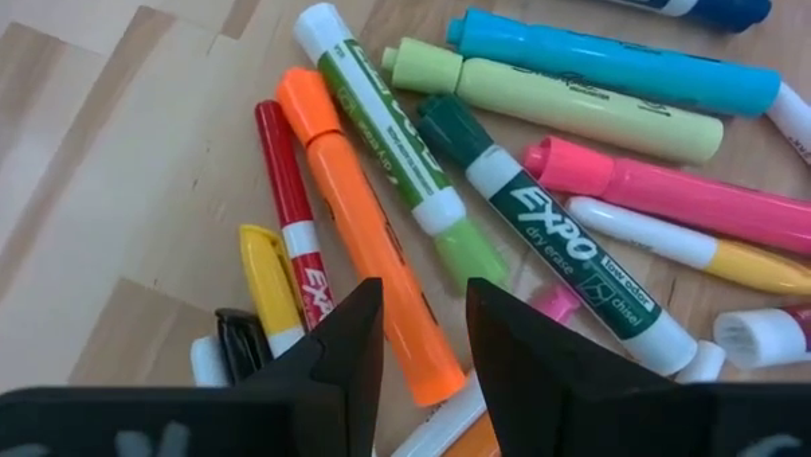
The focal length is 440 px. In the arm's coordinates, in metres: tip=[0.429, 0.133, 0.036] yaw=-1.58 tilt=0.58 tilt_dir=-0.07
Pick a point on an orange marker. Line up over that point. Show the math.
Orange marker: at (361, 229)
Going straight down, the gripper lands at: (411, 297)
Error right in the image ≈ -0.016 m
Error up in the image ≈ 0.023 m
Image right, in the arm's axes = (cos(yaw), sin(yaw)) = (cos(-1.58), sin(-1.58)) = (-0.009, -1.000)
Image up, in the arm's axes = (-sin(yaw), cos(yaw)) = (1.000, -0.009)
Move = error right × image right + error up × image up = -0.016 × (-0.009, -1.000) + 0.023 × (1.000, -0.009) = (0.023, 0.016) m
New position = tip + move = (0.429, 0.133) + (0.023, 0.016) = (0.452, 0.149) m
Distance to move = √(0.023² + 0.016²) = 0.028 m
Lined up already (within 0.02 m)? 0.028 ≥ 0.02, so no
